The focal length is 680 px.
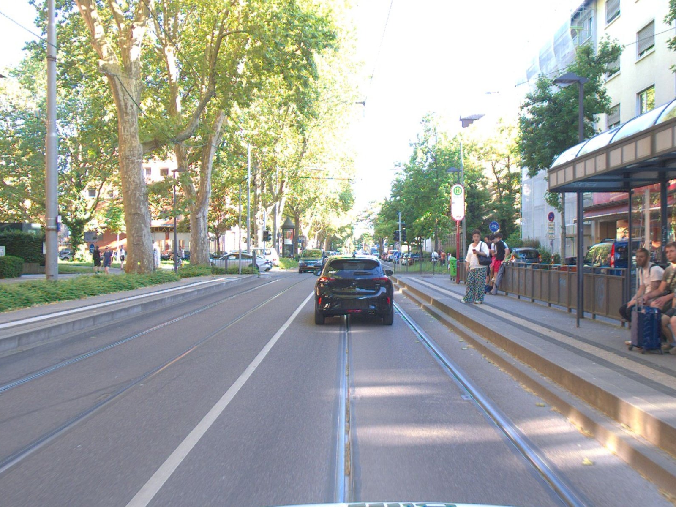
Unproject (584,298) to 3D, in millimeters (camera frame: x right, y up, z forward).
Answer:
(4833, -836, 13160)

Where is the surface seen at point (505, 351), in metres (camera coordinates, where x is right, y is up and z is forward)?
(2.34, -1.31, 9.42)

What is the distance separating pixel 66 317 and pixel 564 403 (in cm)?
960

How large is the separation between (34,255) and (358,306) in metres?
36.4

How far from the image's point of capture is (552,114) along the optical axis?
29974 millimetres

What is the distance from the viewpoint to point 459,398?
7213mm

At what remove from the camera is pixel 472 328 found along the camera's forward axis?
40.8 feet

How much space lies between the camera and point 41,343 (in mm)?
10682

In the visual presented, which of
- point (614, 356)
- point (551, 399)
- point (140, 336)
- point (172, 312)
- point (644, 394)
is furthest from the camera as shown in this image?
point (172, 312)

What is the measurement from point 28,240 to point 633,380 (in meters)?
44.2

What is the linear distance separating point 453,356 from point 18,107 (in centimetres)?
6873

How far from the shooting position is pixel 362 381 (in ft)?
26.9

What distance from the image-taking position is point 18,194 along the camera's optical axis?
66.4 metres

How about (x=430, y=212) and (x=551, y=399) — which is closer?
(x=551, y=399)

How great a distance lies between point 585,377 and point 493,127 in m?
72.5

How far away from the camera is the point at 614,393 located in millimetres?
5841

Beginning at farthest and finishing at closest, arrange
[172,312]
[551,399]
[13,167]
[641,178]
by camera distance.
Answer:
[13,167] → [172,312] → [641,178] → [551,399]

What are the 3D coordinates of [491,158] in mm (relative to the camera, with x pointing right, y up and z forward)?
(15759, 9278, 69278)

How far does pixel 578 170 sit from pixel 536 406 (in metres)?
4.32

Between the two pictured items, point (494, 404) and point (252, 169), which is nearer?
point (494, 404)

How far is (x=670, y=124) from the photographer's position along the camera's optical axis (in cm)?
699

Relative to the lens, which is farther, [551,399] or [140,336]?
[140,336]

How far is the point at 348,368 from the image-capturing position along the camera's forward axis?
912cm
